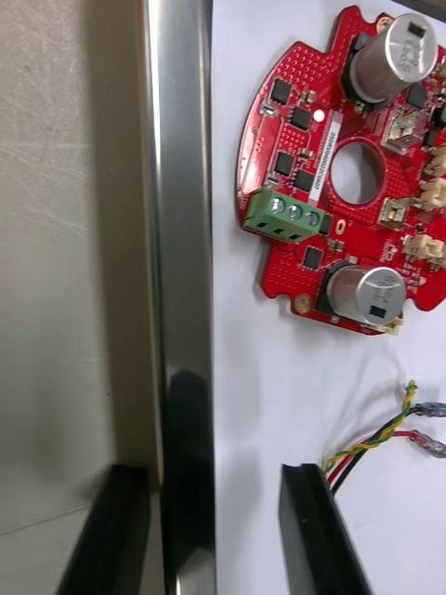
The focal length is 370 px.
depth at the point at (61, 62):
7.8 centimeters
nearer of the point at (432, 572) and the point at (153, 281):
The point at (153, 281)
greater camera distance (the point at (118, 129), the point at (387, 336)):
The point at (387, 336)
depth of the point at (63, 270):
8.6 centimeters
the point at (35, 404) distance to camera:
8.8 centimeters
